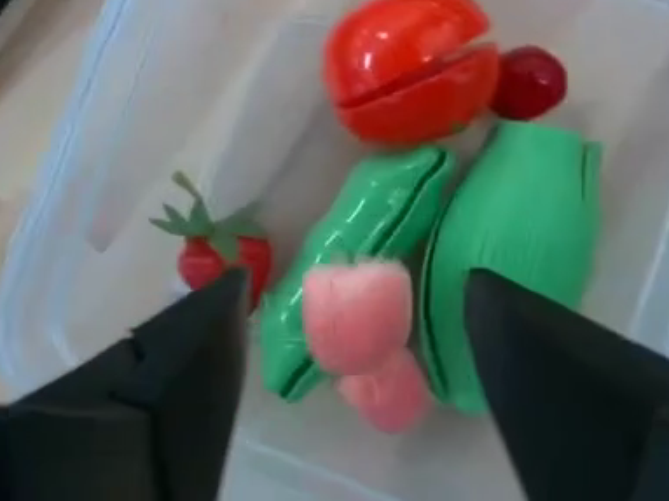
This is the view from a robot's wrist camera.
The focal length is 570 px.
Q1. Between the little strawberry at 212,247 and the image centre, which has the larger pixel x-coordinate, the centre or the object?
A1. the centre

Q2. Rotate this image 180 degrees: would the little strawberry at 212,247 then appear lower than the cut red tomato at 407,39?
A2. no

